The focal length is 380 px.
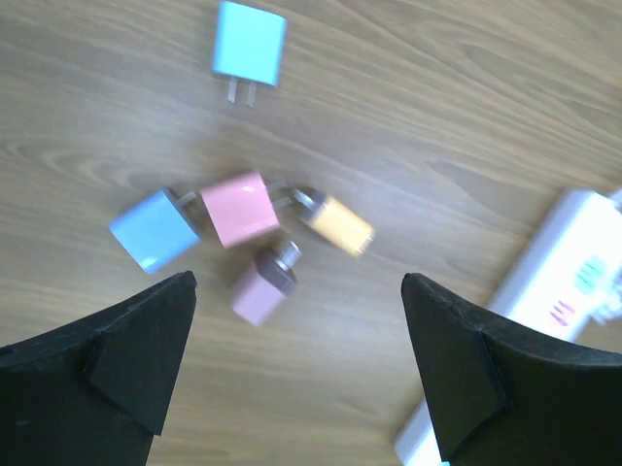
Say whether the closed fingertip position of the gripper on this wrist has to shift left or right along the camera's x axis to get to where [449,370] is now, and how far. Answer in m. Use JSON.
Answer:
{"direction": "right", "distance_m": 0.043}

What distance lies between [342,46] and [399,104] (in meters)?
0.062

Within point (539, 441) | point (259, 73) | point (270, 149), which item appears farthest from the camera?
point (270, 149)

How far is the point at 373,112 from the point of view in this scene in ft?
0.960

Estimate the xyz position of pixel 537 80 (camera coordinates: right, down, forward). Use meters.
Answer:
(0.191, -0.135, 0.320)

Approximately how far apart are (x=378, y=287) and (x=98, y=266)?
0.219 meters

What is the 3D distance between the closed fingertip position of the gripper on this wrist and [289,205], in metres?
0.150

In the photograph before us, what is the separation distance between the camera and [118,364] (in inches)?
3.62

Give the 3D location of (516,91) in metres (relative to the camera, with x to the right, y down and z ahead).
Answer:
(0.171, -0.124, 0.317)

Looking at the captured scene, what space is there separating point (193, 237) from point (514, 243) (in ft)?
0.933

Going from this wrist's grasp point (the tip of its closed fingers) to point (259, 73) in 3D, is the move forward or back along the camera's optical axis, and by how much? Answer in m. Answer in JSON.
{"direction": "forward", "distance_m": 0.092}

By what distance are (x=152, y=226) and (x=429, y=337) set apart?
19.4 centimetres

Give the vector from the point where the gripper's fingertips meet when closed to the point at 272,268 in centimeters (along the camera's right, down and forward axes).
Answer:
(-2.2, 0.4, 11.0)

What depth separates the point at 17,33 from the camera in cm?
22.9

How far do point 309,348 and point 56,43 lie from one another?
281 mm

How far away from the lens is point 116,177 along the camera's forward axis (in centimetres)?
26.0

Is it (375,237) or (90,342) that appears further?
(375,237)

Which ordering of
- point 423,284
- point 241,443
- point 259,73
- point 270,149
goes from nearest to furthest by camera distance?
point 423,284 → point 259,73 → point 270,149 → point 241,443

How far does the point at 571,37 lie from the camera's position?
0.319 m

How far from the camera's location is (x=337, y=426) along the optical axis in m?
0.350

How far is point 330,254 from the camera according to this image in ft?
1.019

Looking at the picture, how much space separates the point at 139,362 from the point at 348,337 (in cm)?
24.7

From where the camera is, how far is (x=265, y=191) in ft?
0.852

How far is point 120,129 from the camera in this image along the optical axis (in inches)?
10.00

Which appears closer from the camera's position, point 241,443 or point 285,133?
point 285,133

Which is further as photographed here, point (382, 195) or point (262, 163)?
point (382, 195)

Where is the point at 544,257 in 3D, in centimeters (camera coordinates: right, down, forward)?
(20.5, 1.7, 33.5)
